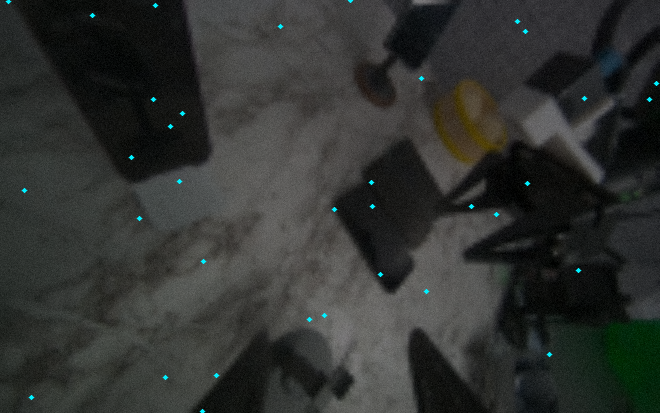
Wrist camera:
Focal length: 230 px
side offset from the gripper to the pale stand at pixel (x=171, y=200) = Left by 16 centimeters
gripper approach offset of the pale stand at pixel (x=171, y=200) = 15 centimeters
